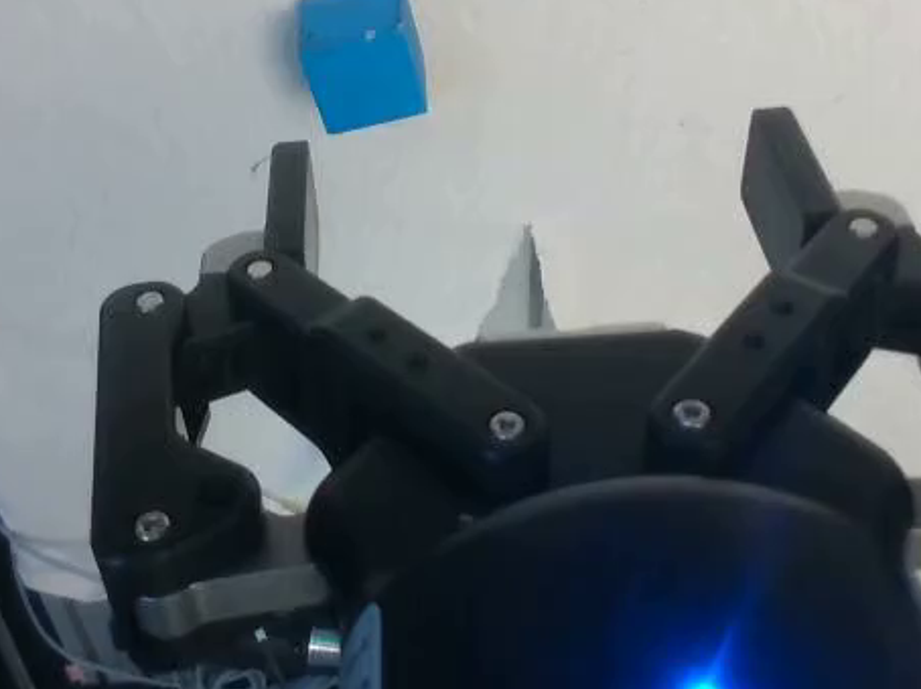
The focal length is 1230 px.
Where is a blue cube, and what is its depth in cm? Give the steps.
Pixel: (360, 43)
Endpoints: (305, 68), (419, 39)
Size in the image = sqrt((419 - 305)**2 + (68 - 39)**2) = 118 px
Real size ~ 5.4 cm
Distance = focal length * real size / size in the image = 1230 * 5.4 / 118 = 56.3 cm
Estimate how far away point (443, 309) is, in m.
0.75
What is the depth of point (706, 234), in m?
0.71
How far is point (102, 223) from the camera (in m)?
0.70
